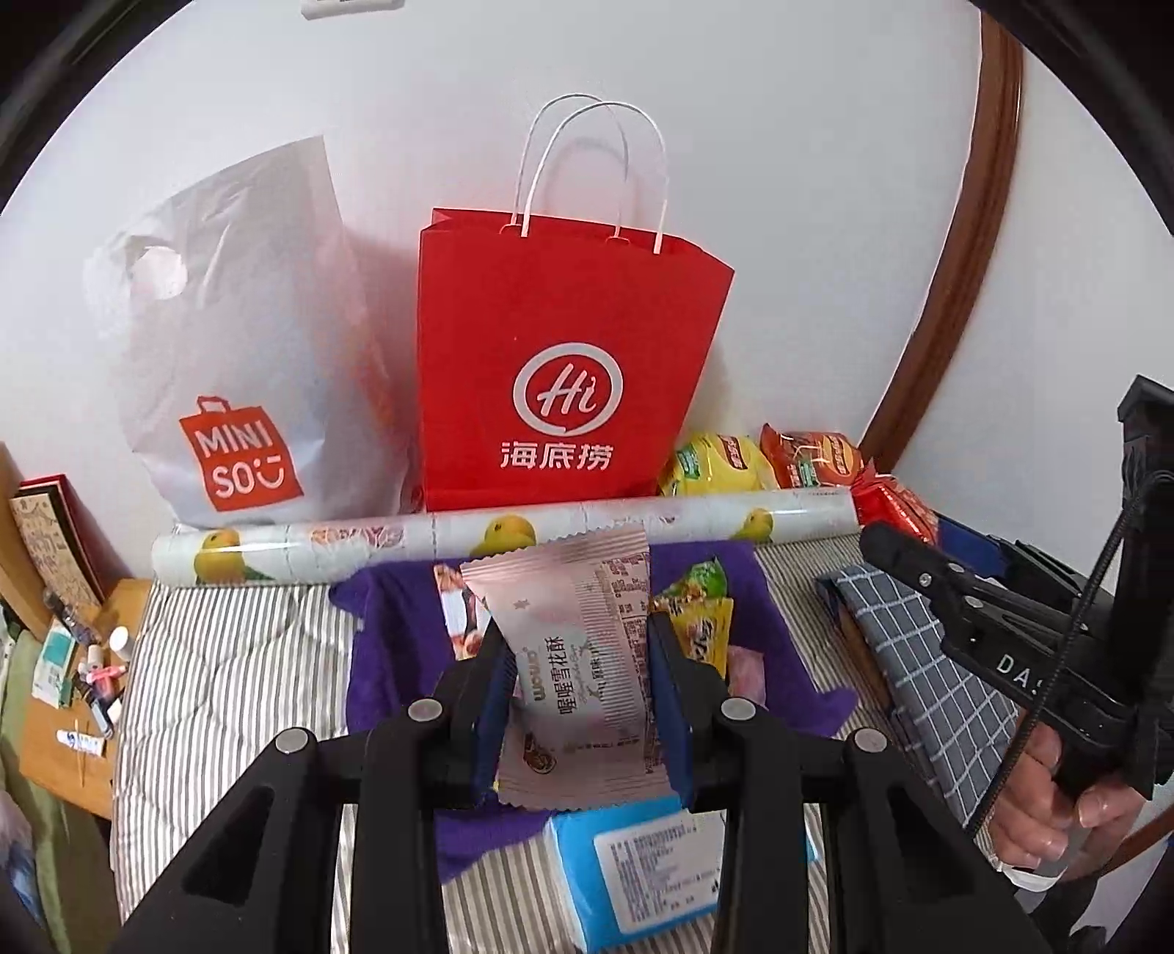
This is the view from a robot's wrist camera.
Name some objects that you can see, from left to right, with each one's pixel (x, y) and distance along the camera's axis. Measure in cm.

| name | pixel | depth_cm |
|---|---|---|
| red paper bag | [244, 461] | 26.8 |
| white patterned roll | [325, 552] | 30.8 |
| purple cloth | [402, 649] | 30.2 |
| red paper bag | [559, 359] | 31.2 |
| blue tissue pack | [629, 872] | 18.2 |
| yellow snack bag | [701, 627] | 31.6 |
| green candy packet | [707, 579] | 36.3 |
| yellow snack bag | [709, 463] | 48.5 |
| red snack bag | [797, 459] | 54.4 |
| red snack bag | [877, 498] | 15.7 |

